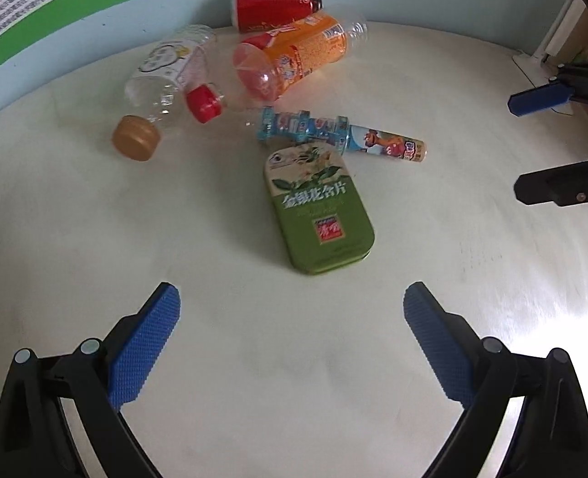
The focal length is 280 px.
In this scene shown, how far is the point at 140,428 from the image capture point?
5.89 inches

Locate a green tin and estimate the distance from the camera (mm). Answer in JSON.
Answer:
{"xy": [318, 207], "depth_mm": 198}

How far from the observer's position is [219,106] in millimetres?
213

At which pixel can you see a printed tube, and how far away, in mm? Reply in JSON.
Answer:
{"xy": [343, 140], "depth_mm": 218}

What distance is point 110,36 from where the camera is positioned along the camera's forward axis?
258mm

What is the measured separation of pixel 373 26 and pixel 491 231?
33.8cm

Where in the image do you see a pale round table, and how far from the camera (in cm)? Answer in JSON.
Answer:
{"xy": [63, 219], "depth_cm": 19.8}

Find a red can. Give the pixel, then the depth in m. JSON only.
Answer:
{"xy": [277, 5], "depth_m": 0.254}

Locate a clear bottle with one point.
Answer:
[168, 73]

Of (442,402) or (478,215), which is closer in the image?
(442,402)

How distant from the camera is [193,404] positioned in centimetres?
16.0

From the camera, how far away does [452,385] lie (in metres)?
0.066

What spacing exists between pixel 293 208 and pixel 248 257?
47 mm

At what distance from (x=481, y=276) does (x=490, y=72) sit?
1.191 feet

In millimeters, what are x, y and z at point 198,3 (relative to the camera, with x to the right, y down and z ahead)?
(-129, -310, 261)

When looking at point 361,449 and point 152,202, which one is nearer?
point 361,449

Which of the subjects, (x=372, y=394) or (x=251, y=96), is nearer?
(x=372, y=394)

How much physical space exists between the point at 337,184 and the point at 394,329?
0.370 feet

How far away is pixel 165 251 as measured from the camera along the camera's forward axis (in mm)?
196

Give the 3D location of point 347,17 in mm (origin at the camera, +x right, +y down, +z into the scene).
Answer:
(61, -247, 242)

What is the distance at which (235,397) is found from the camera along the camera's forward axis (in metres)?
0.165

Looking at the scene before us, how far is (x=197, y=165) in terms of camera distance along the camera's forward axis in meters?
0.222

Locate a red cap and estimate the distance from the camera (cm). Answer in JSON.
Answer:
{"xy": [203, 103], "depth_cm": 20.5}
